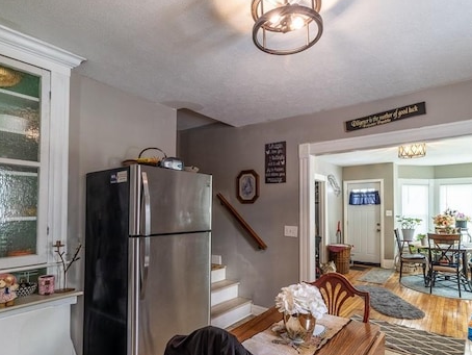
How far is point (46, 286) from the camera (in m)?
1.88
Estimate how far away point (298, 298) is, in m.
1.32
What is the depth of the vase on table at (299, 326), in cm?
135.2
